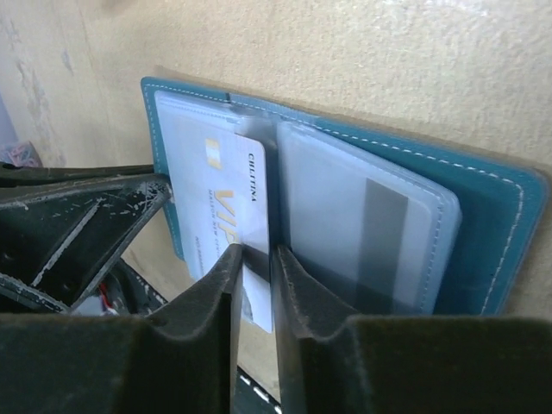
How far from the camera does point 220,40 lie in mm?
134

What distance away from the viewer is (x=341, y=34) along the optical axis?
99 millimetres

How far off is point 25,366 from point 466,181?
0.09 m

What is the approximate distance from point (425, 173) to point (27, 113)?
1.540 ft

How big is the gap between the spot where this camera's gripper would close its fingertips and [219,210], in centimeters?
2.4

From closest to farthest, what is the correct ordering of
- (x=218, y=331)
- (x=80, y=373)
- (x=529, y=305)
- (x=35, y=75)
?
(x=80, y=373)
(x=218, y=331)
(x=529, y=305)
(x=35, y=75)

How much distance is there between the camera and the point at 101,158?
281 mm

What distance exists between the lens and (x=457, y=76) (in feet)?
0.27

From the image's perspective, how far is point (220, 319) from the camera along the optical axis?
0.08 meters

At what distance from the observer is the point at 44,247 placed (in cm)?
17.1

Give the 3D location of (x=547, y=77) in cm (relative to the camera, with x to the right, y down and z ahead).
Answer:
(5.1, -2.4, 7.2)

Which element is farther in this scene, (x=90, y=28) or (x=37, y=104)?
(x=37, y=104)

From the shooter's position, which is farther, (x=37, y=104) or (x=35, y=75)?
(x=37, y=104)

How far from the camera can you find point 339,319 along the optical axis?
0.250 ft

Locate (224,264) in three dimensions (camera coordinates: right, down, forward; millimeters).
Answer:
(-16, 18, 117)

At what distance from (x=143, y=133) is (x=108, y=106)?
0.04 meters

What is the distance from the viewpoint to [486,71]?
7.9 cm

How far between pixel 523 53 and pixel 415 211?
3.9 cm

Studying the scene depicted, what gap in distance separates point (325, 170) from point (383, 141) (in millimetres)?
19

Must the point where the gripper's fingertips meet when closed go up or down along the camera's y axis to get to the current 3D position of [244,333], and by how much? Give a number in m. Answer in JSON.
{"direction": "down", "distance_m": 0.055}

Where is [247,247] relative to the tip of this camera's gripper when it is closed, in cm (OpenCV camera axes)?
(-0.4, -0.1, 0.1)

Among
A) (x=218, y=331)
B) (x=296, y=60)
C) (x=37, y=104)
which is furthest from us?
(x=37, y=104)

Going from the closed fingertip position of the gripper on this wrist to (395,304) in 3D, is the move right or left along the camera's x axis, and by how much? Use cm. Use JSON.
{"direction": "right", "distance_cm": 4.2}

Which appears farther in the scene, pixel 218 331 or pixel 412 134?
pixel 412 134

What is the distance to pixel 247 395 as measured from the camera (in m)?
0.24

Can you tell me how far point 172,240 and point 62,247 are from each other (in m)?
0.07

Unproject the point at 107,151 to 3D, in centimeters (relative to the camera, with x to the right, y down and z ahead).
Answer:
(-12.2, -4.0, 26.6)
